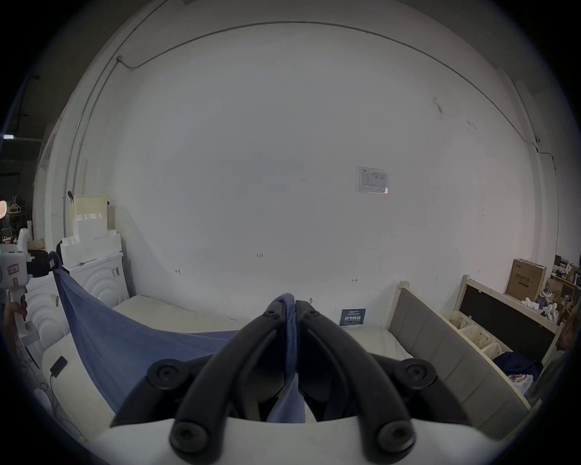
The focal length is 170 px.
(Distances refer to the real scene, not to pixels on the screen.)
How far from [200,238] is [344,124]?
1.20 metres

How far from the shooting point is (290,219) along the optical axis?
3.313 feet

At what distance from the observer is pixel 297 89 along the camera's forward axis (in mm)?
902

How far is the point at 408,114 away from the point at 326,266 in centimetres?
126.6

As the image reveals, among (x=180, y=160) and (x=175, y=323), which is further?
(x=180, y=160)

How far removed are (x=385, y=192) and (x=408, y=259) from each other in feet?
1.59

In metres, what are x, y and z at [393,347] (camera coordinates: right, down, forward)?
(0.588, 0.652, 0.718)

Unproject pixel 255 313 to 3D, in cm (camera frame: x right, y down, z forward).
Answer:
(-23.9, 55.2, 108.1)

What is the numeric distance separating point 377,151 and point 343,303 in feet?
3.33

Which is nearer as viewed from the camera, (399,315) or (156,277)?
(399,315)

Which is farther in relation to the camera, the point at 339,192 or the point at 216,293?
the point at 216,293

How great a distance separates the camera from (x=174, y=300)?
3.659 ft

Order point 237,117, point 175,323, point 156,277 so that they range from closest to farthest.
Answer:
point 175,323 → point 237,117 → point 156,277

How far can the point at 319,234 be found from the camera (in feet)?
3.31

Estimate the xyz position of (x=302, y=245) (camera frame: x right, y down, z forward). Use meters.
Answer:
(0.074, 0.074, 1.022)

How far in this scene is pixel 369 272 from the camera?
3.342 ft

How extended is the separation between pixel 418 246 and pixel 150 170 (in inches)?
82.69

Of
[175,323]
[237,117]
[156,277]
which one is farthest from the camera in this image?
[156,277]

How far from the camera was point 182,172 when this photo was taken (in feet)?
3.33

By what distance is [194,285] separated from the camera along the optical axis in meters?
1.09

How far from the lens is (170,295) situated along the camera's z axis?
1114 millimetres

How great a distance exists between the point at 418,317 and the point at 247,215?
45.30 inches

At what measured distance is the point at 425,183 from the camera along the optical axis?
929 millimetres
